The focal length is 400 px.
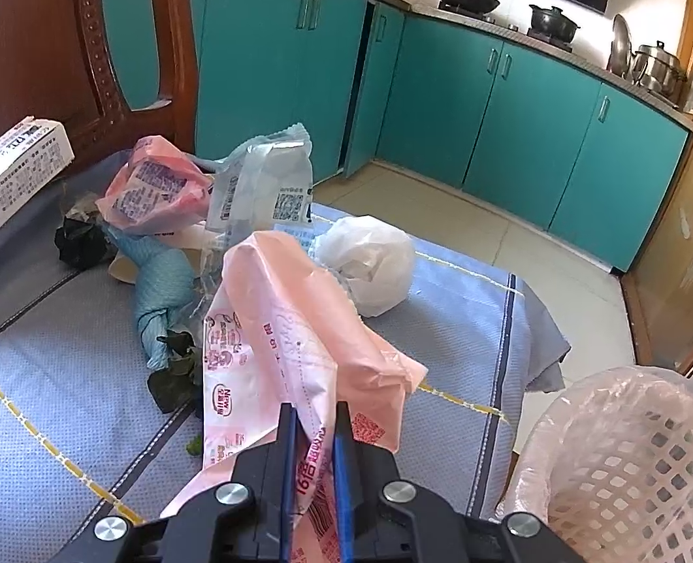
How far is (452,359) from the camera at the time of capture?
263mm

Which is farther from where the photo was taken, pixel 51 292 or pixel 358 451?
pixel 51 292

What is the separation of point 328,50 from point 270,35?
297mm

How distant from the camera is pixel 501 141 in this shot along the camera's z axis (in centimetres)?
151.5

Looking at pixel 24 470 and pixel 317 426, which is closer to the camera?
pixel 317 426

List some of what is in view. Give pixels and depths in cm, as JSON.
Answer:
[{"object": "grey counter", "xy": [491, 31], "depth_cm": 130.9}, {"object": "blue padded cushion", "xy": [60, 386], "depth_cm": 18.8}]

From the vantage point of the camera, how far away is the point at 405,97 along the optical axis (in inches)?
63.44

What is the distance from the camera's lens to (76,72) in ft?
0.853

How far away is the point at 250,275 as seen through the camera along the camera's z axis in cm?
12.9

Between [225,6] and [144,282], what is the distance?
2.422 ft

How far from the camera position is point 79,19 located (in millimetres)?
237

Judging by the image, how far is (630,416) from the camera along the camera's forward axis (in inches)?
8.29

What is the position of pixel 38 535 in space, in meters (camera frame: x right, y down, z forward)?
(-0.143, 0.117, 0.117)

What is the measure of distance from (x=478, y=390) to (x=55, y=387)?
10.36 inches

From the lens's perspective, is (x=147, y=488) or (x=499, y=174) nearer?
(x=147, y=488)

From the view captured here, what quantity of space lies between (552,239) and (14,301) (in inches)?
70.89

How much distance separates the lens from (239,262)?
130 millimetres

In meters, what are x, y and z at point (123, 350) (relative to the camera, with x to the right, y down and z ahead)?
(-0.140, 0.042, 0.223)
